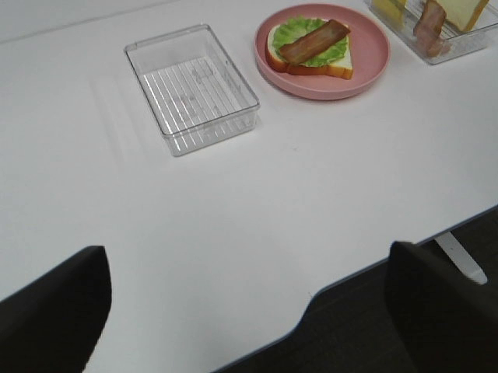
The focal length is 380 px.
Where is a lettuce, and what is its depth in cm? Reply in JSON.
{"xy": [296, 27], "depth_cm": 62.0}
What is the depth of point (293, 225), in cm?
45.2
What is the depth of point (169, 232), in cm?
44.7
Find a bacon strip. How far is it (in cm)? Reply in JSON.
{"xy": [322, 38], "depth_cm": 58.9}
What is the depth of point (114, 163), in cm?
50.4
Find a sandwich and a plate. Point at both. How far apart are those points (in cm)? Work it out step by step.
Sandwich: at (303, 46), depth ≈ 58.3 cm
Plate: at (370, 50), depth ≈ 61.4 cm
Offset in the image plane ≈ 11.1 cm
Depth offset = 61.4 - 58.3 = 3.1 cm
Straight-line distance = sqrt(offset in the image plane^2 + depth offset^2) = sqrt(11.1^2 + 3.1^2) = 11.5 cm
